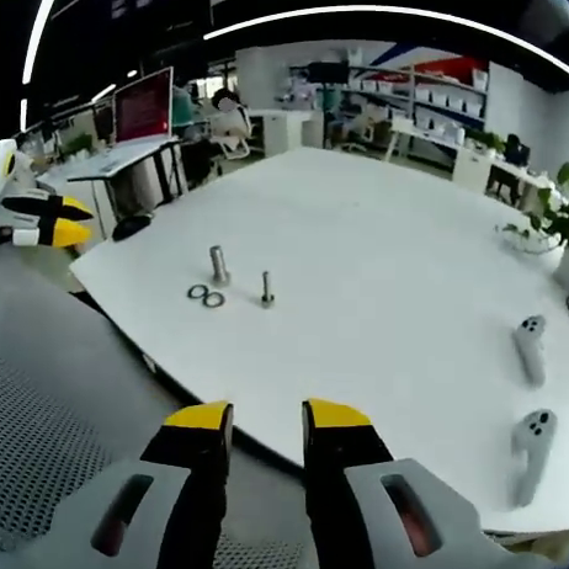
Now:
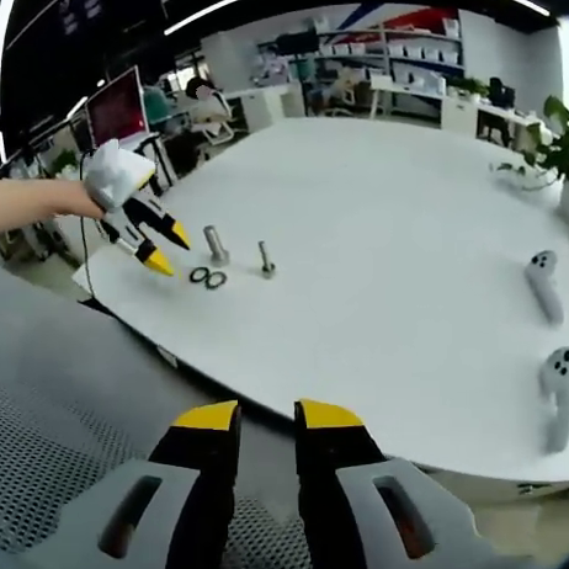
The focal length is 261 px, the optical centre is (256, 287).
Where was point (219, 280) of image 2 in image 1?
[217, 301]
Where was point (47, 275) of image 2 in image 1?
[43, 259]
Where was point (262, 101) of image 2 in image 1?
[284, 124]
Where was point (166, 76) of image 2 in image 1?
[196, 82]
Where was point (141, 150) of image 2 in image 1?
[159, 153]
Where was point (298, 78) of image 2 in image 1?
[322, 107]
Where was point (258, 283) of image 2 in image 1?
[255, 311]
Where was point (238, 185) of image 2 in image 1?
[248, 206]
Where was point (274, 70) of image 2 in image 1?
[300, 95]
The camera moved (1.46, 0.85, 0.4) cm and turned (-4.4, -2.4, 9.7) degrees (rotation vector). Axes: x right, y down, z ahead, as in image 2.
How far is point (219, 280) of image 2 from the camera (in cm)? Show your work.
Match in image 1: (217, 301)
Lens distortion: small
Corrected for the turn = (217, 301) rotated by (4.4, 2.4, -9.7) degrees = (229, 286)
Parallax in x = 229 - 219 = 10 px
Pixels from centre = 229 - 256 = -27 px
Depth = (focal length · move right - pixels from centre · move ahead) / parallax = (261 · 1.46 - (-27) · 0.4) / 10 = (381.06 - (-10.8)) / 10 = 391.86 / 10 = 39.2 cm
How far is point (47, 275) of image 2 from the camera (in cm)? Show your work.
Match in image 1: (43, 259)
Lens distortion: too large to triangulate
Depth ≈ 252.5 cm
